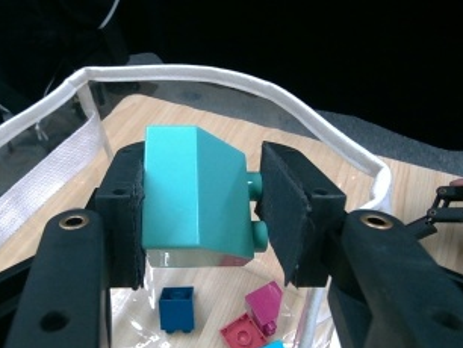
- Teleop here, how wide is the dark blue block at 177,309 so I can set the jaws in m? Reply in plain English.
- I'd put it at 0.031 m.
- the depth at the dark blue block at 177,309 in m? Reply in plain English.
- Somewhere near 0.303 m.
